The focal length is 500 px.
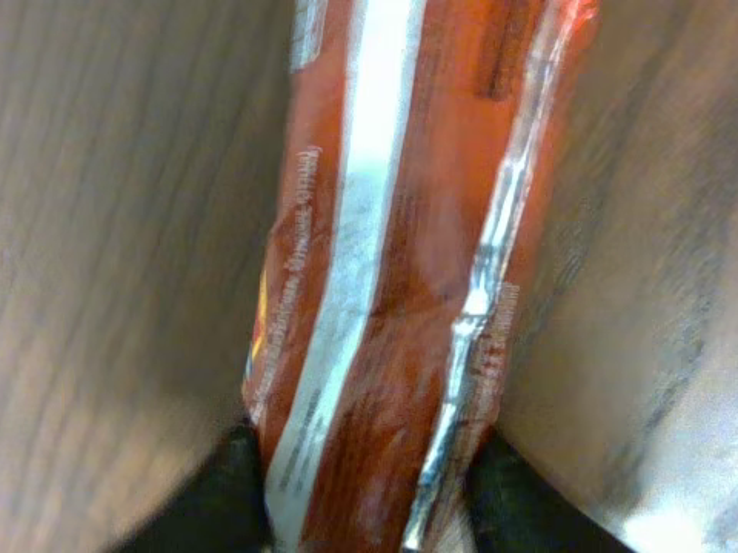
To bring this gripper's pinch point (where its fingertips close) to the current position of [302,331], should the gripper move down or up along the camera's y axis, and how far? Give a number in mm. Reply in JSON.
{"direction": "up", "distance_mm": 26}

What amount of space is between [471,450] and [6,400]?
10.9 centimetres

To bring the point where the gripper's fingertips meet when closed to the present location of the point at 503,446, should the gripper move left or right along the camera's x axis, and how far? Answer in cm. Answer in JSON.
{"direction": "right", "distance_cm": 2.4}

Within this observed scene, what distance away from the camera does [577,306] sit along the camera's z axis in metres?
0.088

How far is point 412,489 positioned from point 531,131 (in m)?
0.057

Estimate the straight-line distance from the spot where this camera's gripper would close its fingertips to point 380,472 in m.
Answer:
0.021

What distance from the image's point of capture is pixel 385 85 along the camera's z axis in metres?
0.070

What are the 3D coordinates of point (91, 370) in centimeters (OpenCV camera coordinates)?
(-6.2, 2.1, 10.8)

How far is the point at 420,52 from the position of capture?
6.9cm

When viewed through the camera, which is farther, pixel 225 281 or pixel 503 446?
pixel 225 281

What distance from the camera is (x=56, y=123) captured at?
0.101 m

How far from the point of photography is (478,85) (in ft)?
0.233

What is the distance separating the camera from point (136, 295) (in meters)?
0.103

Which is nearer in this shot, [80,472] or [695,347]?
[695,347]

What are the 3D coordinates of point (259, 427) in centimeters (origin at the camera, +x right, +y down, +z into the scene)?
(-1.7, 2.4, 7.7)

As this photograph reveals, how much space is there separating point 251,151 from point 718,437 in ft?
0.316

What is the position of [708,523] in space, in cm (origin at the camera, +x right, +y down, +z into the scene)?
(5.9, 4.3, 8.9)

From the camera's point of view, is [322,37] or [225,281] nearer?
[322,37]

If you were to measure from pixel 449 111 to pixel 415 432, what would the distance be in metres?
0.047

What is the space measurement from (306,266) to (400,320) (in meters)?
0.016

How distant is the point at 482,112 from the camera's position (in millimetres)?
72

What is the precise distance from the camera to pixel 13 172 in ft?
0.345

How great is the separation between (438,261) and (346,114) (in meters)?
0.025

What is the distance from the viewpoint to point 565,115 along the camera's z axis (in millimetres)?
82

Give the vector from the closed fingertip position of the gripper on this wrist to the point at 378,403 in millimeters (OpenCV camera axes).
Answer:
(5, -16, -21)
